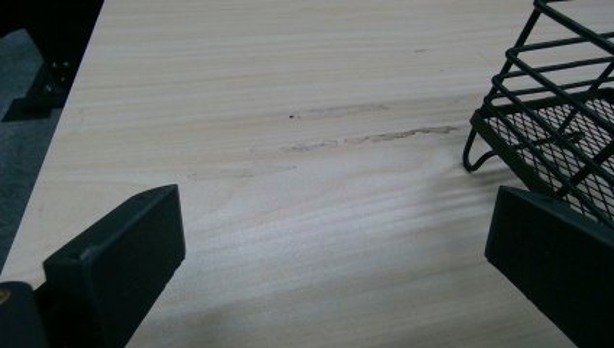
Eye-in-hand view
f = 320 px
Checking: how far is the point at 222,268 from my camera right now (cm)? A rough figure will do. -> Close to 12 centimeters.
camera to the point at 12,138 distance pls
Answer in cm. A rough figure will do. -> Around 103 centimeters.
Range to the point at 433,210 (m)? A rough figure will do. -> Maybe 0.14 meters.
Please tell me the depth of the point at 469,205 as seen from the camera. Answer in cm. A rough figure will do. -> It's 15 centimeters away.
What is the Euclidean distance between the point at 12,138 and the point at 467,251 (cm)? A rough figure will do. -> 138 centimeters or so.
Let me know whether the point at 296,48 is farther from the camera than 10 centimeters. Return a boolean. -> True
